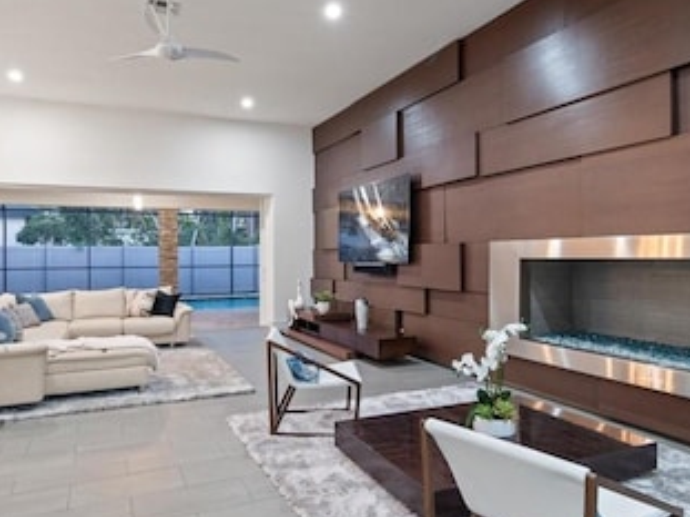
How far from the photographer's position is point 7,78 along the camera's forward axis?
645 centimetres

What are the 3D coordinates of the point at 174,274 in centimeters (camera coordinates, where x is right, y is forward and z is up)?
(-338, 989, -33)

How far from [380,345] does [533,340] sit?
1.85m

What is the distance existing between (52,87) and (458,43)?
17.3 feet

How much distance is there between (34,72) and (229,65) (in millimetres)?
2453

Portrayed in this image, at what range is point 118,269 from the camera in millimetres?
13299

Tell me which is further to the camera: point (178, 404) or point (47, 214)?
point (47, 214)

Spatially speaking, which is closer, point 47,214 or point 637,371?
point 637,371

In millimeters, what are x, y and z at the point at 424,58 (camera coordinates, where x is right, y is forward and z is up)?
(891, 6158, 2298)

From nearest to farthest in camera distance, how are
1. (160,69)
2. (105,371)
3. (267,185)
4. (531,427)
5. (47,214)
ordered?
(531,427) → (105,371) → (160,69) → (267,185) → (47,214)

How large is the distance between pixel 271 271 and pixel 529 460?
770 centimetres

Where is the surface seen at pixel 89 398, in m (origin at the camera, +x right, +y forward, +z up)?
(-2.27, 4.39, -1.24)

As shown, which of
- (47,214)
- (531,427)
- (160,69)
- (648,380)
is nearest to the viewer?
(531,427)

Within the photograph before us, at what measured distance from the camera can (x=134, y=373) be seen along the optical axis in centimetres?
457

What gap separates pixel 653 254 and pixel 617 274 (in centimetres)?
95

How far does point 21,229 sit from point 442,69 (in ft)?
38.0

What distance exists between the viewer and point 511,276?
15.6 feet

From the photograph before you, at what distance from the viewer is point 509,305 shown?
4.78 m

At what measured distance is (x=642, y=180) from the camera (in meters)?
3.80

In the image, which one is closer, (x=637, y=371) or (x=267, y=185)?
(x=637, y=371)

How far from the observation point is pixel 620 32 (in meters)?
3.95

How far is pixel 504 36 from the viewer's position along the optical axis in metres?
5.02

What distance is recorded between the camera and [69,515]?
2457 mm
